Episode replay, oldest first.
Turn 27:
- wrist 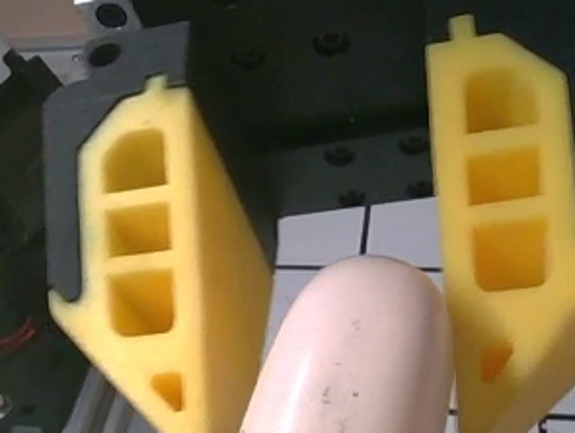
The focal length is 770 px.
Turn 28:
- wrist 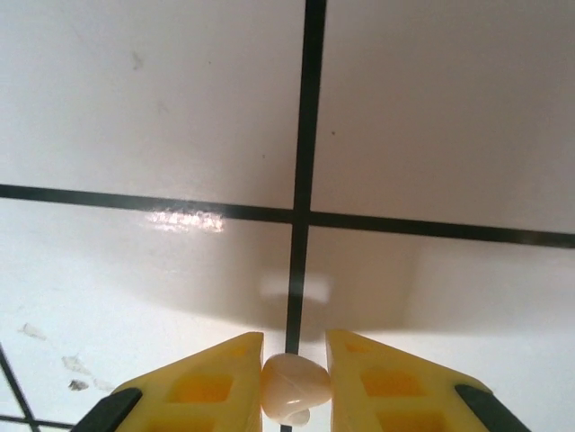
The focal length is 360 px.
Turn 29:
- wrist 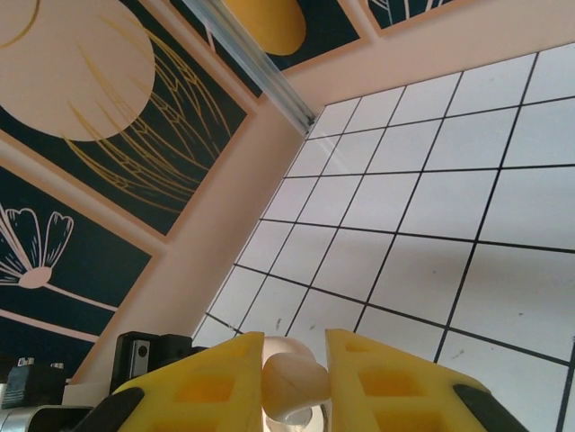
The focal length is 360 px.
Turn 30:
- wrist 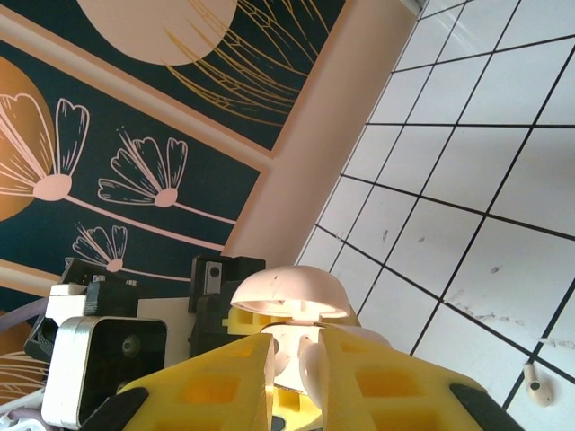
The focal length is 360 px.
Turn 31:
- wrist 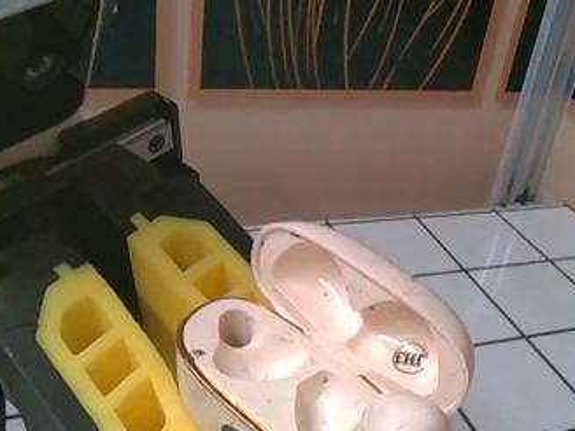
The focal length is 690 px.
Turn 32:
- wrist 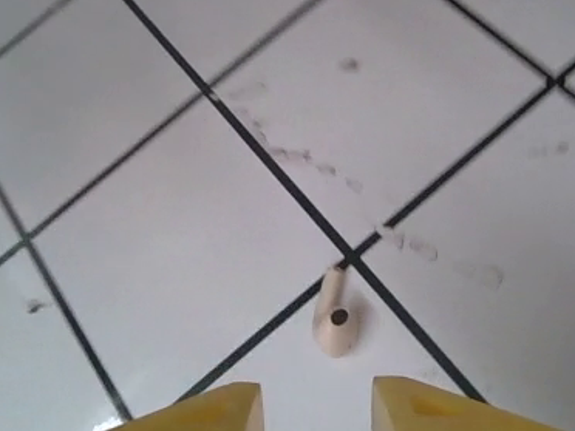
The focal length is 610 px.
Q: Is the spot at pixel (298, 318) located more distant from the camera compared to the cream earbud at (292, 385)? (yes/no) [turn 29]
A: Yes.
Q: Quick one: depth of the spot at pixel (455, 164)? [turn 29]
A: 459 mm.
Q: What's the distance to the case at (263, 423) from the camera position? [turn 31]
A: 124 mm.
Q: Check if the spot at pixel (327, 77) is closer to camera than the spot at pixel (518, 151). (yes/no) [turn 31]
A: Yes.
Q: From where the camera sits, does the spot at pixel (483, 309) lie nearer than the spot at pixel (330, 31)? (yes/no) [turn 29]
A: Yes.
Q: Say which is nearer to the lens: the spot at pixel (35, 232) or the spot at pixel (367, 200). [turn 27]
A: The spot at pixel (367, 200).
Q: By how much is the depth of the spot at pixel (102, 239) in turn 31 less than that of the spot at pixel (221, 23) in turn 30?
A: 410 mm.
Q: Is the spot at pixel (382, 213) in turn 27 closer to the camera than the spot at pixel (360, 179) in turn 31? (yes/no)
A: Yes.
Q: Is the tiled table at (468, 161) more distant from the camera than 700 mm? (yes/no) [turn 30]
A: No.
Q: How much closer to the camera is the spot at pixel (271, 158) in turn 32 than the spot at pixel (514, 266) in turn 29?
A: 98 mm.
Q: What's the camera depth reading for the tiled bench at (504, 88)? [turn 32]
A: 227 mm.
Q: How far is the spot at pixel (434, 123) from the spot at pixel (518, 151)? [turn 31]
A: 122 mm.
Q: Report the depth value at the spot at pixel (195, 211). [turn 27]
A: 122 mm.
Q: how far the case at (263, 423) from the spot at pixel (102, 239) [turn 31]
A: 73 mm.
